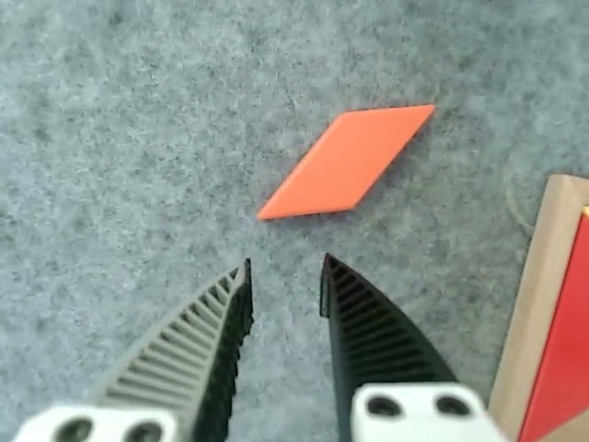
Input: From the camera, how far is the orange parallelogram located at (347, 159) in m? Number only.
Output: 0.149
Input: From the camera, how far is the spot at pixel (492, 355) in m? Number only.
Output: 0.169
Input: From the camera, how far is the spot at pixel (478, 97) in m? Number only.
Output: 0.159
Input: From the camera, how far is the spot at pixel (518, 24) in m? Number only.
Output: 0.157
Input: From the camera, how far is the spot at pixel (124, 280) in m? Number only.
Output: 0.156
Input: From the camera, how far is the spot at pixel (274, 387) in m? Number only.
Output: 0.165
